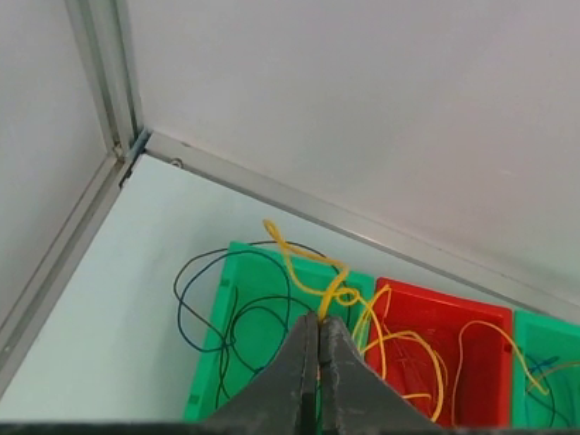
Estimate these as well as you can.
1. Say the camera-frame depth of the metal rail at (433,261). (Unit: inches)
The metal rail at (433,261) sits about 21.9 inches away.
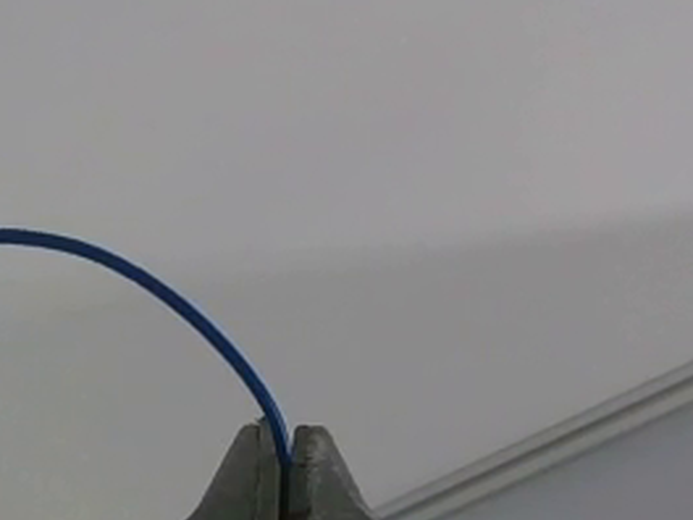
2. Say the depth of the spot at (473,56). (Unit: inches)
The spot at (473,56) sits about 16.6 inches away.
